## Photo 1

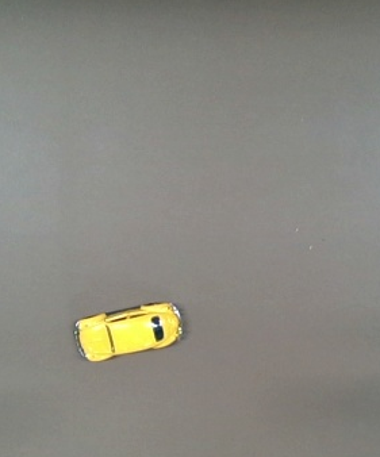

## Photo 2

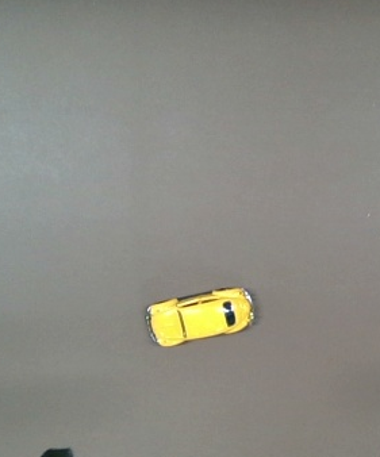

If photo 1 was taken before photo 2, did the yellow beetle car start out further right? no
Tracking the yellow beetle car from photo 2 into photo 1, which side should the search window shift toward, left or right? left
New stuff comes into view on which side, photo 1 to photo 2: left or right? left
